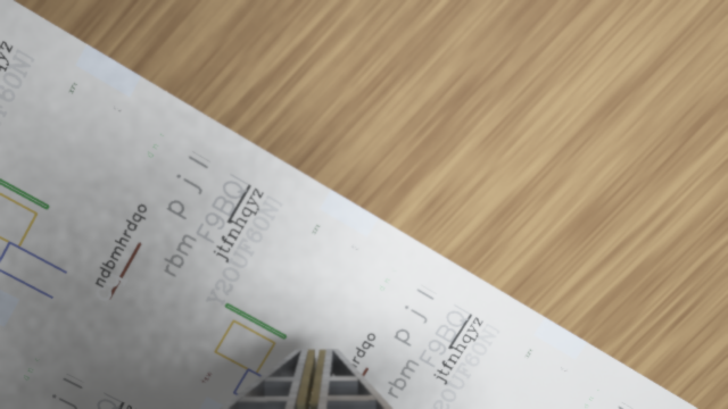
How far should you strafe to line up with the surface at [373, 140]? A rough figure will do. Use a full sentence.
The sideways correction needed to align the end effector with the surface at [373, 140] is 2 centimeters to the right.
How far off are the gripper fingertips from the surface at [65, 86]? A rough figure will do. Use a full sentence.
Distance from the claw tips to the surface at [65, 86] is estimated at 12 centimeters.
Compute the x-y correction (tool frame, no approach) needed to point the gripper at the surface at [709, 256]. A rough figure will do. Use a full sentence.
Lining up the fingers on the surface at [709, 256] means moving them 14 centimeters to the right and 2 centimeters up.
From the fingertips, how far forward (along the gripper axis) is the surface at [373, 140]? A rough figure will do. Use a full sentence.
Looking down the gripper's axis, the fingertips are behind the surface at [373, 140] by 3 centimeters.
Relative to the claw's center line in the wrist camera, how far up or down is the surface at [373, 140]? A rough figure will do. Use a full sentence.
To line the gripper up with the surface at [373, 140] in its own frame, it must move 6 centimeters up.
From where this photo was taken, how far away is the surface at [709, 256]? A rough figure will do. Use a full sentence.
From the lens, the surface at [709, 256] is about 15 centimeters away.
